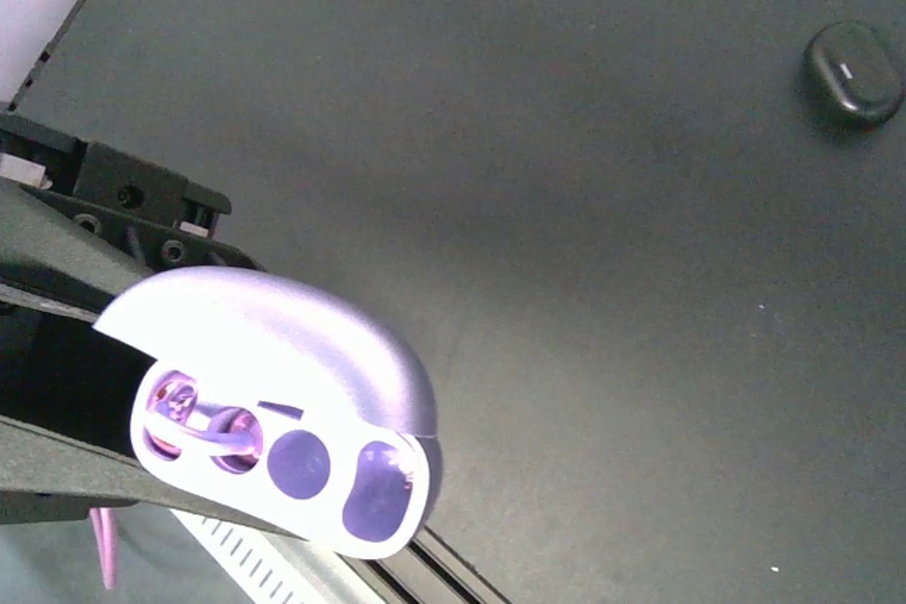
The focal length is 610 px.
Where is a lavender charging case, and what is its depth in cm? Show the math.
Location: (281, 425)
Edges: (96, 326), (439, 466)
Size in the image = √((439 - 96)² + (466 - 326)²) = 370 px
Physical size ≈ 6.5 cm
Depth = focal length × physical size / size in the image = 610 × 6.5 / 370 = 10.7 cm
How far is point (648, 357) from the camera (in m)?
0.38
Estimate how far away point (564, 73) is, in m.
0.42
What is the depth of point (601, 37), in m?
0.41
